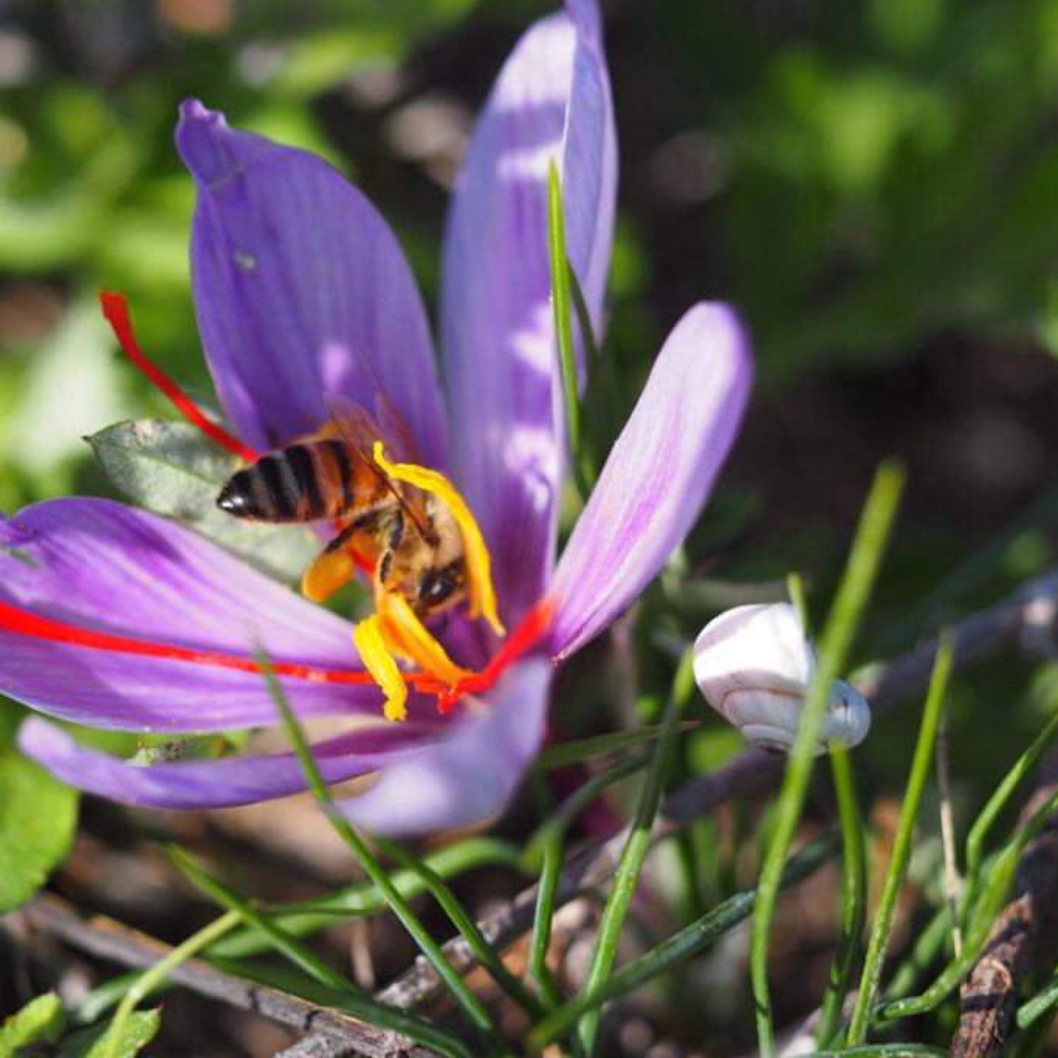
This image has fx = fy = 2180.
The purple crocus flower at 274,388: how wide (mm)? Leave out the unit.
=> 41
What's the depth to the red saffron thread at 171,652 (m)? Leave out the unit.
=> 0.113
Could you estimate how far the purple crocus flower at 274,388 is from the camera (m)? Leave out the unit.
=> 0.121
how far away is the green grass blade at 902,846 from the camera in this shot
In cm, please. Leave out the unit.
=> 9.9
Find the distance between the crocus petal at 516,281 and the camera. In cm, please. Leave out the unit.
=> 12.1
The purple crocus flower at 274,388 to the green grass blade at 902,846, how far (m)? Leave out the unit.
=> 0.043
